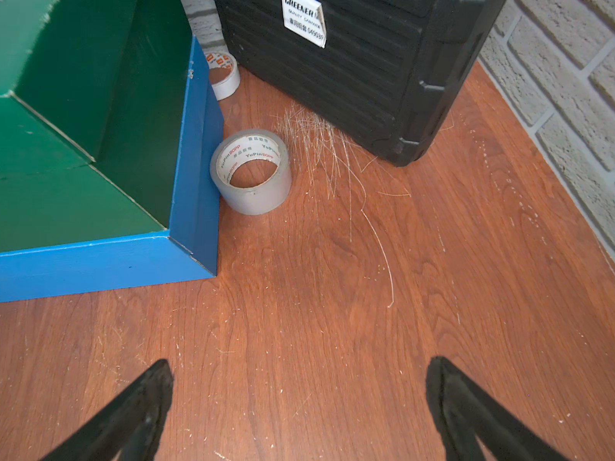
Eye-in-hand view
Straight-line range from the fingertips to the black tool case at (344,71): 294 mm.
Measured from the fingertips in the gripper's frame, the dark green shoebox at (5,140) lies 130 mm left, 69 mm up and 52 mm forward.
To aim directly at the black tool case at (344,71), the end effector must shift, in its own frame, up.
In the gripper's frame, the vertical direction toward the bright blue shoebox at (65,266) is down.
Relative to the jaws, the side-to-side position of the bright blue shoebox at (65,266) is 222 mm left.
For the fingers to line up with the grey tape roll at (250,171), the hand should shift 78 mm left.
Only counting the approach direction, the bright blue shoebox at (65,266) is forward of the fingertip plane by 134 mm.
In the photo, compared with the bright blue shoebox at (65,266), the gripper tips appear lower.
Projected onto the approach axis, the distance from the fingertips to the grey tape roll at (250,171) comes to 298 mm.
